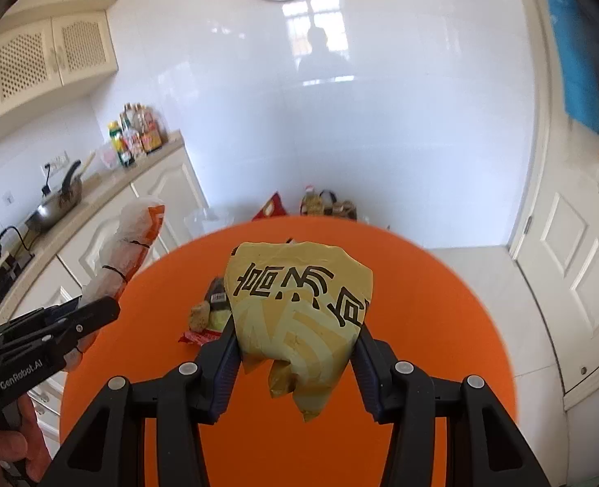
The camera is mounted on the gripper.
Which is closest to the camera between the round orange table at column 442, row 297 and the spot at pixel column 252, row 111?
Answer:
The round orange table at column 442, row 297
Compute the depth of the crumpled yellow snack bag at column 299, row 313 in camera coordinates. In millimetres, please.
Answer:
91 millimetres
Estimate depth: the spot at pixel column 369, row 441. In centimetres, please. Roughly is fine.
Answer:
15 centimetres
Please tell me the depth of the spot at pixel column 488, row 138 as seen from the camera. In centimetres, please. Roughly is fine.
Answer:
86 centimetres
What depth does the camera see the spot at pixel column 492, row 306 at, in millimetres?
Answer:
926 millimetres
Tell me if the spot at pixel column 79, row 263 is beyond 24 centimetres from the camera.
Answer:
Yes
